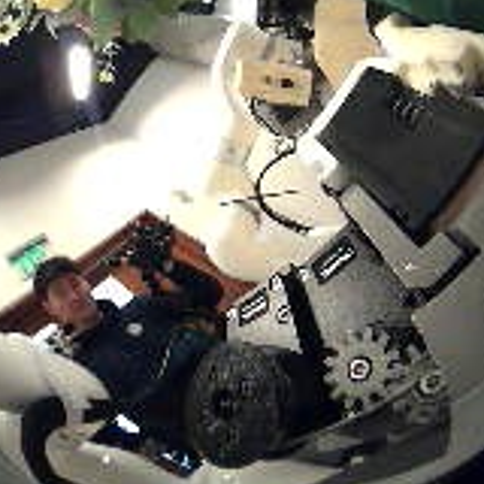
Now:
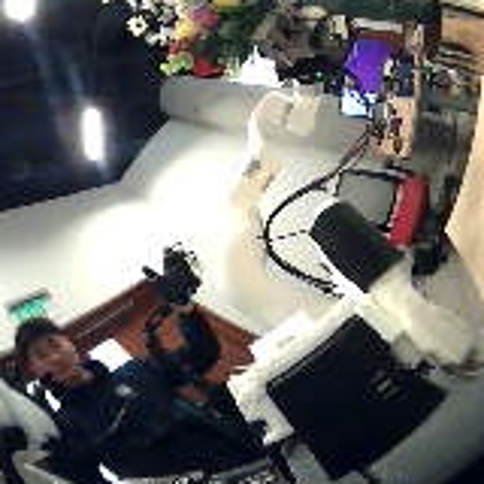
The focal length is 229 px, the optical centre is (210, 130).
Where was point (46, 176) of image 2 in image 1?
[34, 123]
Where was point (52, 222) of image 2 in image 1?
[44, 167]
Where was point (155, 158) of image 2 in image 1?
[145, 97]
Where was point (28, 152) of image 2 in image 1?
[15, 99]
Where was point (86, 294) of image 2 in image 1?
[85, 235]
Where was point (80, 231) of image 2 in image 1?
[73, 173]
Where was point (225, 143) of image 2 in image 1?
[215, 82]
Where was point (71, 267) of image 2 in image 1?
[67, 210]
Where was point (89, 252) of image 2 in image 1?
[84, 193]
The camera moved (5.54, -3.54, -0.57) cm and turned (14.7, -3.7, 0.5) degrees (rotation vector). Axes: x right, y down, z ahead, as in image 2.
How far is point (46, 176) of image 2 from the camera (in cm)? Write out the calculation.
In image 1: (34, 123)
Lens distortion: too large to triangulate
Depth by eye ≈ 226.2 cm
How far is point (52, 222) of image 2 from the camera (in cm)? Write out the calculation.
In image 1: (44, 167)
Lens distortion: too large to triangulate
Depth by eye ≈ 192.4 cm
